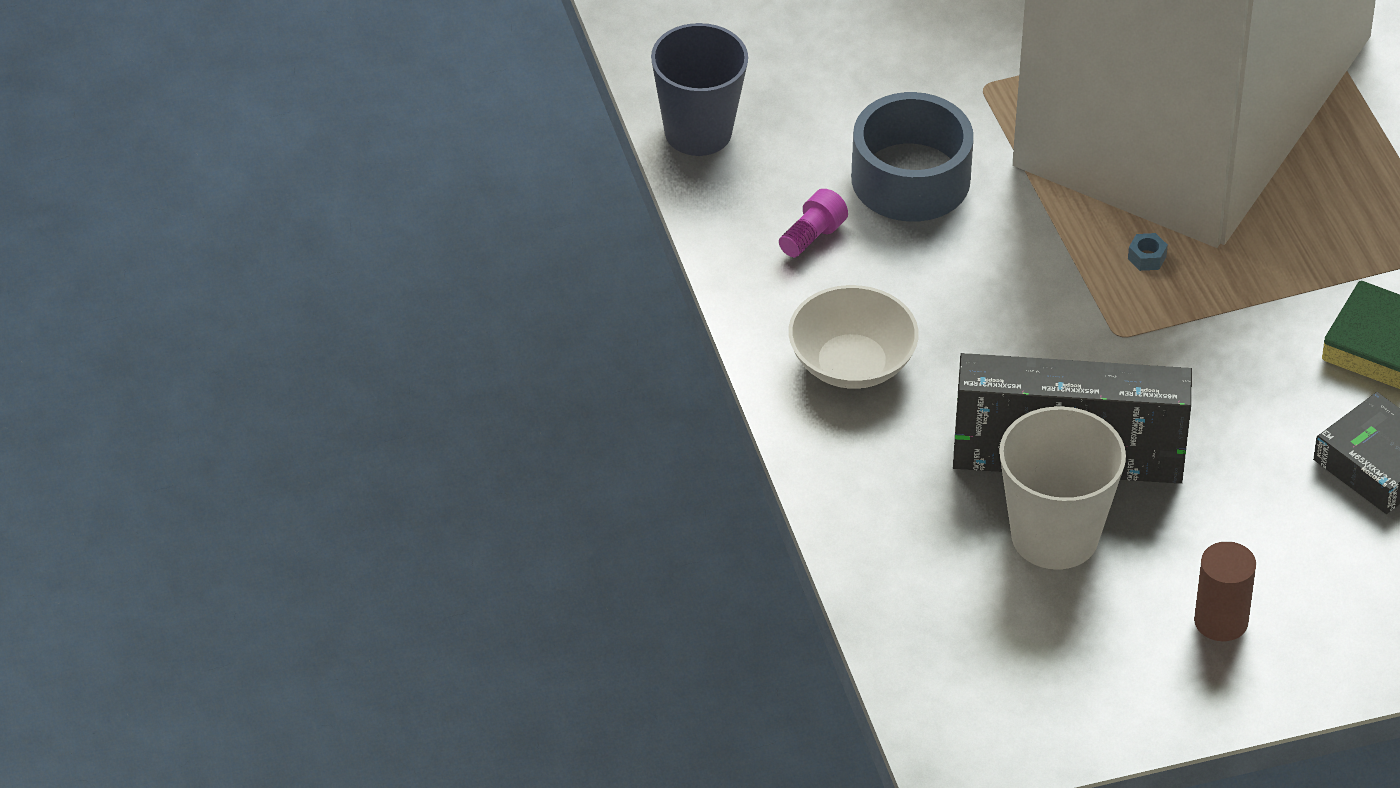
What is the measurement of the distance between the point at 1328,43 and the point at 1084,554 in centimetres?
51.2

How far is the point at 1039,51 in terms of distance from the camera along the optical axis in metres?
4.247

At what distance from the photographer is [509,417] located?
203.27 inches

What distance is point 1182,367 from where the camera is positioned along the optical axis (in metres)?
4.093

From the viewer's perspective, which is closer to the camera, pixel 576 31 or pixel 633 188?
pixel 576 31

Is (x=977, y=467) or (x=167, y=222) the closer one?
(x=977, y=467)

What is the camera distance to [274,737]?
4.908m

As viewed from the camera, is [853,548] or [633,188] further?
[633,188]

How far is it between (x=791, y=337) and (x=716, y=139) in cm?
22.8

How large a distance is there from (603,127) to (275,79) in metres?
0.322

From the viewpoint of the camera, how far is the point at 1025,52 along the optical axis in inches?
167.55

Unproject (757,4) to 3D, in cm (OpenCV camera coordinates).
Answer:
(4.5, -30.7, 446.5)

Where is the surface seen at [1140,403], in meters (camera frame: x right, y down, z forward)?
(0.316, 0.007, 4.071)

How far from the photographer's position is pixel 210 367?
204.71 inches

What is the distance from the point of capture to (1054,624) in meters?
4.040

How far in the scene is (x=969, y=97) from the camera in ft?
14.430

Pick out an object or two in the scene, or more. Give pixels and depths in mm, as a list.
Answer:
- bowl [853,335]: 4221 mm
- box [1365,451]: 4119 mm

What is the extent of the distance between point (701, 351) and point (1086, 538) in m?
1.211
